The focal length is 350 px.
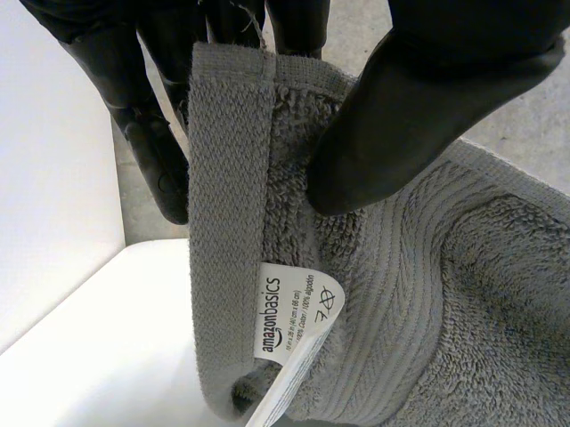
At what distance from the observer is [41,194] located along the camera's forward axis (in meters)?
0.382

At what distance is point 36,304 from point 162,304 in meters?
0.125

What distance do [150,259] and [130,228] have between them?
0.379 ft

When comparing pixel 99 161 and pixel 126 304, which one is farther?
pixel 99 161

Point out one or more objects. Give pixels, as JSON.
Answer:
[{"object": "white label", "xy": [294, 312]}]

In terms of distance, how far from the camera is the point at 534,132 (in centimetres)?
65.6

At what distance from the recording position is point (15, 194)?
342mm

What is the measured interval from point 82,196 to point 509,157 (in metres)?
0.733

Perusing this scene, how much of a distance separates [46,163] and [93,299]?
0.542 feet

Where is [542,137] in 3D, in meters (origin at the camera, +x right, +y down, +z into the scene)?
(0.490, -0.151, 0.660)

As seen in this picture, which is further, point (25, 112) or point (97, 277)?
point (97, 277)

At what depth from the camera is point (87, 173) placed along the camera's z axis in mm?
487

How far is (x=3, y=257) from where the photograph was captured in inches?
12.68

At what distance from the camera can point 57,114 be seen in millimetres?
417

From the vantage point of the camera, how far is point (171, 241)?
618mm

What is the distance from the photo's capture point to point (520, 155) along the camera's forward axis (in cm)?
66.3

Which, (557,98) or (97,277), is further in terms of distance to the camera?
(557,98)

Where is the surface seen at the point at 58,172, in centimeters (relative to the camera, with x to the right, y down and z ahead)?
(-27.2, -5.3, 41.4)
